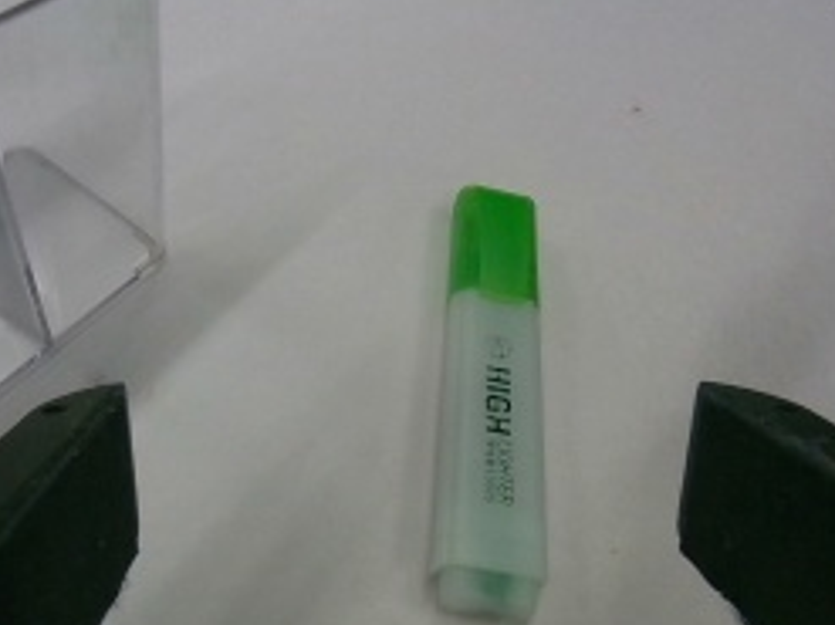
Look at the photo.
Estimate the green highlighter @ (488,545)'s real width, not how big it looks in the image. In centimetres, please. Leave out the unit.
2.4
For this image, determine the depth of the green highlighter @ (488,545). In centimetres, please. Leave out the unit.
15.7
